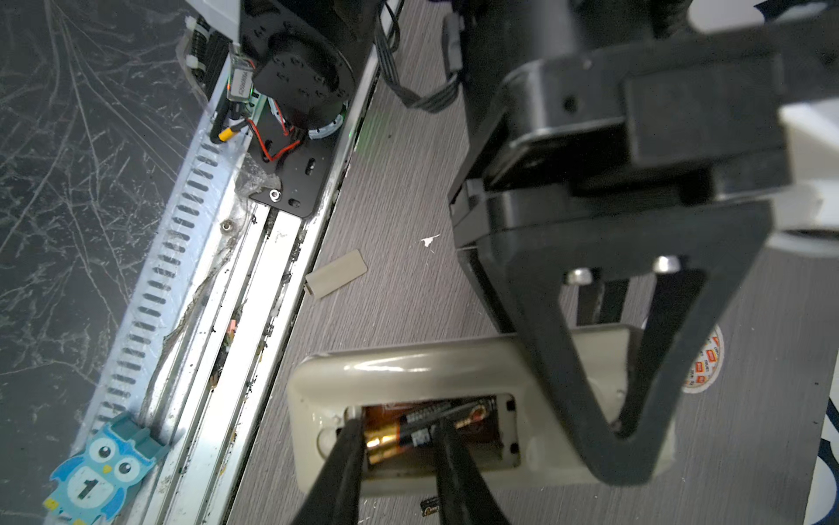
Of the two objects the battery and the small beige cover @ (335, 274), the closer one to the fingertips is the battery.
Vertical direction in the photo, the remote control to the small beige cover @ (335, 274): up.
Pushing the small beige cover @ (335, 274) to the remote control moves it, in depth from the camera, closer
